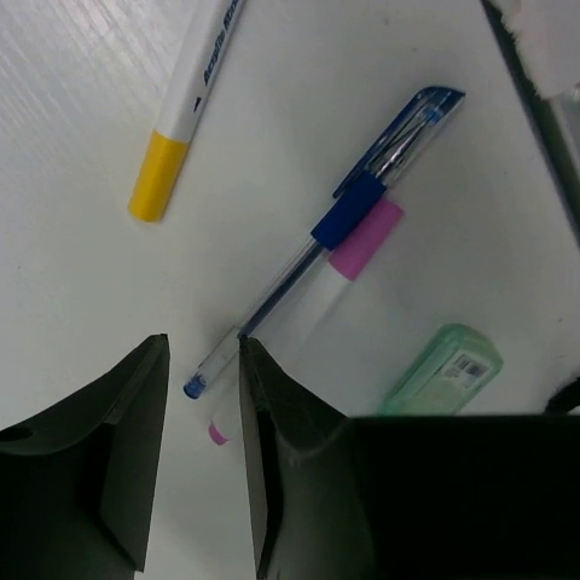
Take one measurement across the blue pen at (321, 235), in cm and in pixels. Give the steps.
Physical size ≈ 15.1 cm
Edge pixels: (187, 395), (446, 89)
Size in pixels = √((446 - 187)² + (395 - 89)²) = 401 px
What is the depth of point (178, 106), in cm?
15.8
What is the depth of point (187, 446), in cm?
22.1
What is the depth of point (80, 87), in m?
0.161
